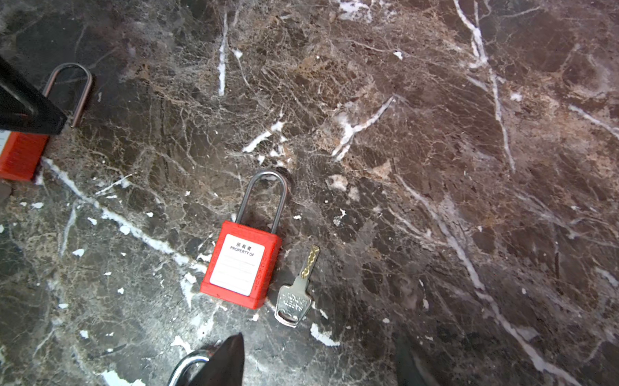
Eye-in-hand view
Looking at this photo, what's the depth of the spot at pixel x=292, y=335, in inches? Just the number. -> 6.4
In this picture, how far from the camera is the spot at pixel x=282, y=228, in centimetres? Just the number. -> 18.4
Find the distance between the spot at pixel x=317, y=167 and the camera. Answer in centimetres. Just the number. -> 19.5
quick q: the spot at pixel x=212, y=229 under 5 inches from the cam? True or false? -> false
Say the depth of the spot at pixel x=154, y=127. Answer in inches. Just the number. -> 8.5
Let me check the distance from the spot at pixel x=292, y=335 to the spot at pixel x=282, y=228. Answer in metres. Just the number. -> 0.069
